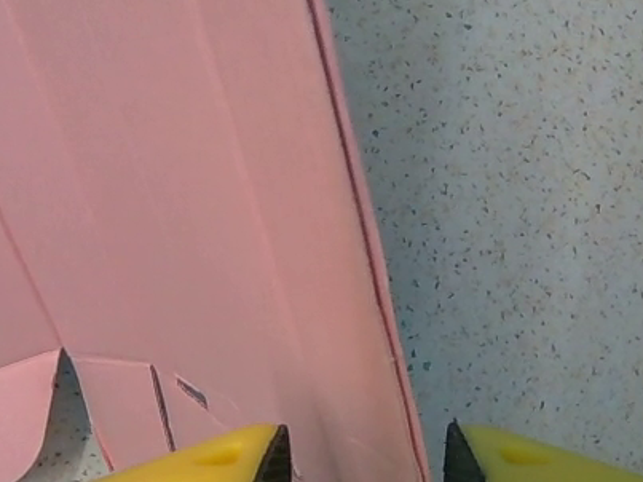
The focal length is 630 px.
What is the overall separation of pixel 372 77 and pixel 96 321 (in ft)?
0.538

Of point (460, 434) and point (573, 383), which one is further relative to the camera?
point (573, 383)

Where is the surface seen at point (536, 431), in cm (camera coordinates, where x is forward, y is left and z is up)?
(30.7, -10.7, -9.5)

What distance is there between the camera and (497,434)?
0.083m

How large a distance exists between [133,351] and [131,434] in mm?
40

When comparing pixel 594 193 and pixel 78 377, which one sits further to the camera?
pixel 594 193

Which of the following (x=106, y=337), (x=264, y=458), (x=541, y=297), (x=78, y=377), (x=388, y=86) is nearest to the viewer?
(x=264, y=458)

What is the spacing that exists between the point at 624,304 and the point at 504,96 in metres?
0.132

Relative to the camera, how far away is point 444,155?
0.300 m

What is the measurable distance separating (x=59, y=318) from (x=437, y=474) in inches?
6.98

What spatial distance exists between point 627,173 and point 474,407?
0.161 m

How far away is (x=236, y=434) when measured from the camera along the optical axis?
8.6 centimetres

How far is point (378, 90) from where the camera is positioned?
0.291 metres

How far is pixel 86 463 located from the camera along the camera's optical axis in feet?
0.781

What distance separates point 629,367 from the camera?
331 mm

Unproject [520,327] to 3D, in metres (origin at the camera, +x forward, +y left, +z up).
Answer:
(0.308, -0.100, -0.044)

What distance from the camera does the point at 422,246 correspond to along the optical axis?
0.959 ft

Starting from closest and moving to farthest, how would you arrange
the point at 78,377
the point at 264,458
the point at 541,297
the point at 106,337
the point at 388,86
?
the point at 264,458 → the point at 106,337 → the point at 78,377 → the point at 388,86 → the point at 541,297

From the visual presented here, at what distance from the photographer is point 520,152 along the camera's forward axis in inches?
12.46

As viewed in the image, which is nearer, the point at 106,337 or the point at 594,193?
the point at 106,337

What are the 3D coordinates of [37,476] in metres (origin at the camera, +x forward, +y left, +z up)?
(0.232, 0.102, -0.085)

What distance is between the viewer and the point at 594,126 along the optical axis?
0.335 m
